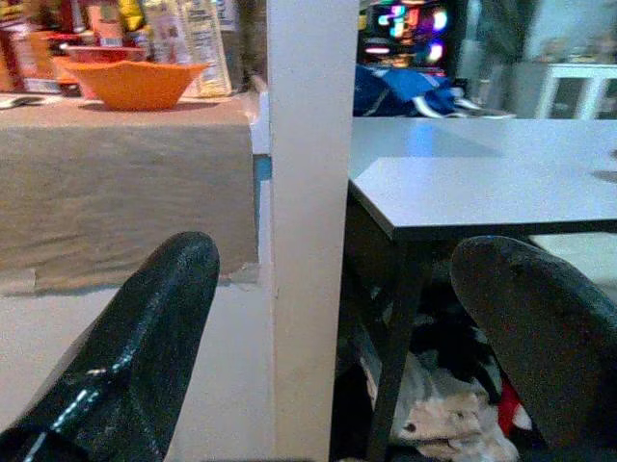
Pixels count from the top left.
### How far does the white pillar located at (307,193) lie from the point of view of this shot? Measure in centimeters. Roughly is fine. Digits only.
49

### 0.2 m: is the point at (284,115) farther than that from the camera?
yes

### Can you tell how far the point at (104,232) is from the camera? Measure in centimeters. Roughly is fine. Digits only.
48

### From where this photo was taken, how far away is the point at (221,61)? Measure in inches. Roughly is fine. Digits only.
29

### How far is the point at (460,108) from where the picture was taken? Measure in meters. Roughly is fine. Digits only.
1.23

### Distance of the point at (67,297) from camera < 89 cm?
yes

